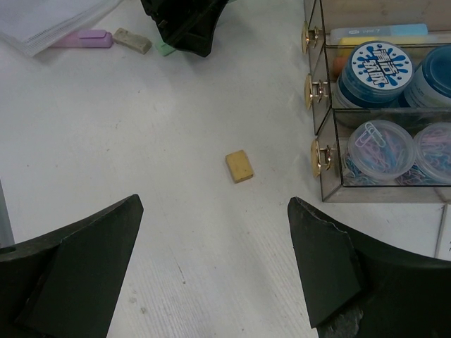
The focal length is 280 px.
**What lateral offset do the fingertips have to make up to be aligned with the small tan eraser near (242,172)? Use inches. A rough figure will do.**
right 1 in

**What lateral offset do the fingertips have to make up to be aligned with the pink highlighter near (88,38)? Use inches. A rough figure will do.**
left 8 in

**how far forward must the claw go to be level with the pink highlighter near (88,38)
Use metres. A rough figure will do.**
0.31 m

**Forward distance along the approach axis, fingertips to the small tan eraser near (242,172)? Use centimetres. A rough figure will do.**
11 cm

